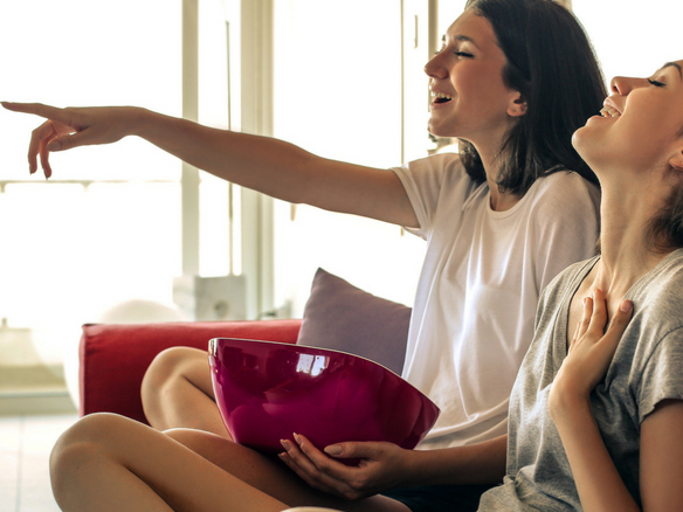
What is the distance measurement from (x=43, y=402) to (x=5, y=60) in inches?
57.2

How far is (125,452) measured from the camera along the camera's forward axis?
0.95m

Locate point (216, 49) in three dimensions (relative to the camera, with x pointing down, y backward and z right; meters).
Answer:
(-0.94, -3.82, -0.57)

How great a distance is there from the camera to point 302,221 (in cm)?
310

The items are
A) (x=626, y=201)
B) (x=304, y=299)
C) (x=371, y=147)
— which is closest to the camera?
(x=626, y=201)

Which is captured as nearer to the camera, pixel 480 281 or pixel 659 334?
pixel 659 334

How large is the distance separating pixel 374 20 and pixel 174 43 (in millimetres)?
1517

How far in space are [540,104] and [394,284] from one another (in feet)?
3.33

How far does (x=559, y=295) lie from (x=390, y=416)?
0.25 metres

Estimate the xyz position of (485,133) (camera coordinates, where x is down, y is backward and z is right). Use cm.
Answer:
(-19, -133, 23)

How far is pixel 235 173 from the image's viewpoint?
141 cm

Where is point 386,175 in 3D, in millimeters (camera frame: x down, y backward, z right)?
(-138, -1448, 77)

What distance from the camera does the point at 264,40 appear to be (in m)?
3.88

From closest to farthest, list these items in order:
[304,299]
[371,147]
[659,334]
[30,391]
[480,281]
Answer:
[659,334] → [480,281] → [371,147] → [304,299] → [30,391]

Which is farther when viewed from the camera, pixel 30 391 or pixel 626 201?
pixel 30 391

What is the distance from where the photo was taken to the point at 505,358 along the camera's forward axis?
1.17 metres

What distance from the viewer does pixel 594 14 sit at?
52.6 inches

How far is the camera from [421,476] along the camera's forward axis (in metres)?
1.06

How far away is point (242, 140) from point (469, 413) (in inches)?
23.0

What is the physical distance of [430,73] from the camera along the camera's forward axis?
4.46ft

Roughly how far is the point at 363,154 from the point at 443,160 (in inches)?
40.7

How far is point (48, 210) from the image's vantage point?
3660 mm

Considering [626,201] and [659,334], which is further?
[626,201]
